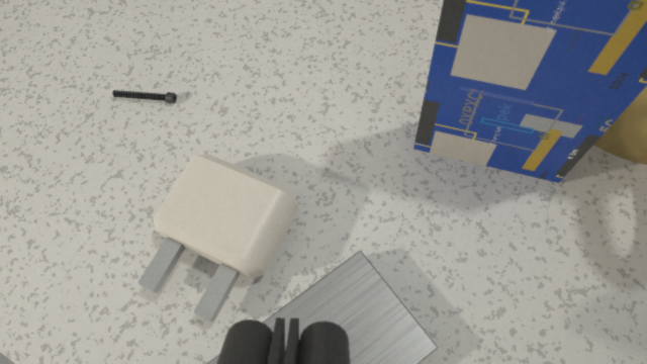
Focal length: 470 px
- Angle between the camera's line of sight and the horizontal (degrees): 65
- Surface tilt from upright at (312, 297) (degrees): 90
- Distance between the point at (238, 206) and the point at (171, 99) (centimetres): 6.7
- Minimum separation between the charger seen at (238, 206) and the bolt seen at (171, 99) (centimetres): 3.6
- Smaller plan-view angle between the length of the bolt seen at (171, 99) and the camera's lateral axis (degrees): 8
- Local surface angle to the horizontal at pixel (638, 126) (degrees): 90
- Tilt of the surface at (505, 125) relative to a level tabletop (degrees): 90
